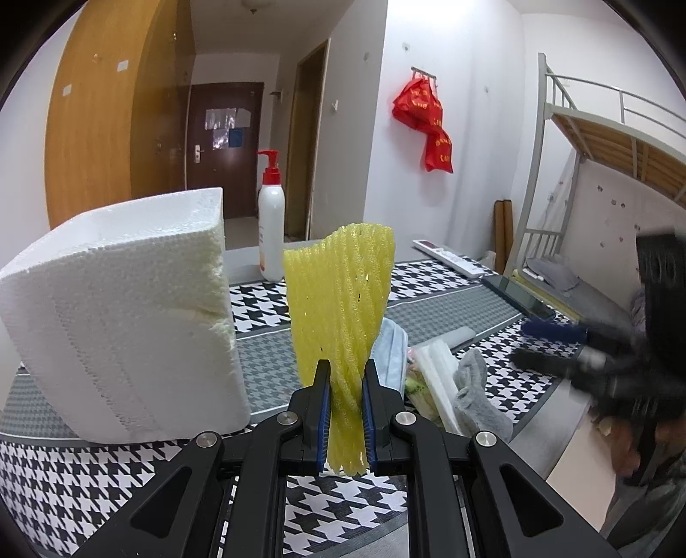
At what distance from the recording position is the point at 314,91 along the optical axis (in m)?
2.085

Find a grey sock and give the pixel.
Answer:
(476, 395)

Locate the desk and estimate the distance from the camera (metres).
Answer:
[450,300], 0.404 metres

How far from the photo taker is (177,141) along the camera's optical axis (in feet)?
6.775

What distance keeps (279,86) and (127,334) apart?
3778 millimetres

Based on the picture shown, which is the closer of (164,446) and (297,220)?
(164,446)

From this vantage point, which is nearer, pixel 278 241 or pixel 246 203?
pixel 278 241

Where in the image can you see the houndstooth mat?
[85, 480]

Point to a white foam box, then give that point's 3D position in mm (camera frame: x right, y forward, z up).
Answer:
(120, 326), at (-118, 101, -15)

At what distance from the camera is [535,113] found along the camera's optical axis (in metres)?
1.465

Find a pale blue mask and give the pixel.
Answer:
(392, 356)

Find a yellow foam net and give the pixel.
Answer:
(341, 300)

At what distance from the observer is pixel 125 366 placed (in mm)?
111

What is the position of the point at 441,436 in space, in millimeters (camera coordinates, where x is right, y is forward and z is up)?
(29, 68, -42)

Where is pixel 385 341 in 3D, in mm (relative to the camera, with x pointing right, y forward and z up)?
(36, 232, -38)

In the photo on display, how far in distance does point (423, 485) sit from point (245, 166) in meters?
3.946

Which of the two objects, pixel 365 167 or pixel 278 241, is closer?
pixel 278 241

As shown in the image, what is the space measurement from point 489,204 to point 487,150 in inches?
19.28

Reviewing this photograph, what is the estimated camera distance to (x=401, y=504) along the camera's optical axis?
14.2 centimetres

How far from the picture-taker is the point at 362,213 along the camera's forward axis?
1474mm

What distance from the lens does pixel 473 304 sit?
0.404 meters

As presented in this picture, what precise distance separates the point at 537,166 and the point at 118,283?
5.251ft

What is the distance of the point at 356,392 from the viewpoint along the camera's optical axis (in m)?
0.099
